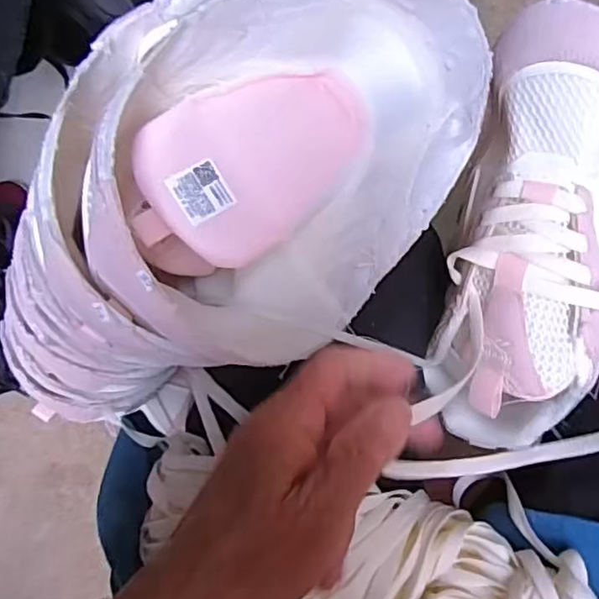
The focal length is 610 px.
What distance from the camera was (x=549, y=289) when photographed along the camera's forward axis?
0.898 ft

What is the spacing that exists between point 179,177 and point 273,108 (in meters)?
0.06

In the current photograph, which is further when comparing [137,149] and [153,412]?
[153,412]

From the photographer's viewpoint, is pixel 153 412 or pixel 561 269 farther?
pixel 153 412

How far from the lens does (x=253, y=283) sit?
0.34 meters

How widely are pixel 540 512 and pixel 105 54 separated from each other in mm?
313

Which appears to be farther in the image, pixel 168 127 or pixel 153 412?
pixel 153 412

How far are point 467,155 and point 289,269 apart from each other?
0.373ft

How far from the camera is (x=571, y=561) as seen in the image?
0.29 metres

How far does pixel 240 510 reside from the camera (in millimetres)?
221

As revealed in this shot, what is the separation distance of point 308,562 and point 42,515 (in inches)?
27.25

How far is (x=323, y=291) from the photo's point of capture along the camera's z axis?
1.075 ft

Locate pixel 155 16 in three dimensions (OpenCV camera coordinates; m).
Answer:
(-0.064, -0.133, 0.288)

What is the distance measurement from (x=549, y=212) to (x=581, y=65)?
66 mm

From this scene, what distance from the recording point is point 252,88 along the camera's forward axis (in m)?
0.30

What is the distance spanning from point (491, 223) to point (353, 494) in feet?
0.47

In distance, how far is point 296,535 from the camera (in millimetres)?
219

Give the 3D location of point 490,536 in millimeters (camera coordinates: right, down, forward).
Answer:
(105, 126, 321)

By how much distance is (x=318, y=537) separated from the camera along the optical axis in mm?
221

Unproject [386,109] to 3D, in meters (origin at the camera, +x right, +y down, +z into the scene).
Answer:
(0.047, -0.098, 0.302)

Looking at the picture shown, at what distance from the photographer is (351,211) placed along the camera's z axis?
1.032 ft
